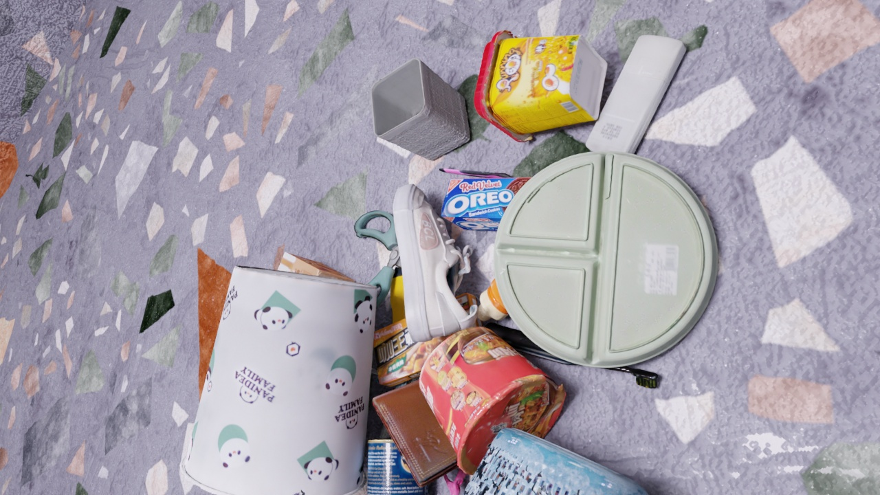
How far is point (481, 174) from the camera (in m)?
0.830
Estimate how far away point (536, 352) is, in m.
0.691
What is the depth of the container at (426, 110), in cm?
87.3
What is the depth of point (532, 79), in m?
0.696
